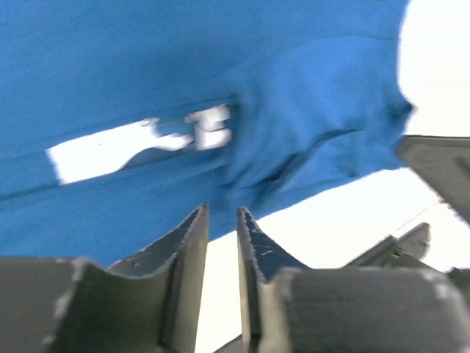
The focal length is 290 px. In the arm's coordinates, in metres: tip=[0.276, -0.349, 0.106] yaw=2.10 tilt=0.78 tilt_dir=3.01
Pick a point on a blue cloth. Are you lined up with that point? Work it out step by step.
Blue cloth: pixel (302, 70)
Where the gripper would land if lowered vertically: (167, 173)
Offset right in the picture ≈ 0.130 m
Offset up in the picture ≈ 0.080 m
Picture right, in the arm's axes = (cos(yaw), sin(yaw)) = (cos(2.10), sin(2.10)) = (-0.505, 0.863)
Picture up, in the arm's axes = (-sin(yaw), cos(yaw)) = (-0.863, -0.505)
Move = offset right × picture right + offset up × picture up = 0.130 × (-0.505, 0.863) + 0.080 × (-0.863, -0.505) = (-0.135, 0.072) m
Goal = tip + move = (0.276, -0.349) + (-0.135, 0.072) = (0.141, -0.277) m
Length of the move = √((-0.135)² + 0.072²) = 0.153 m
Lined up (within 0.02 m)? 0.153 ≥ 0.02, so no
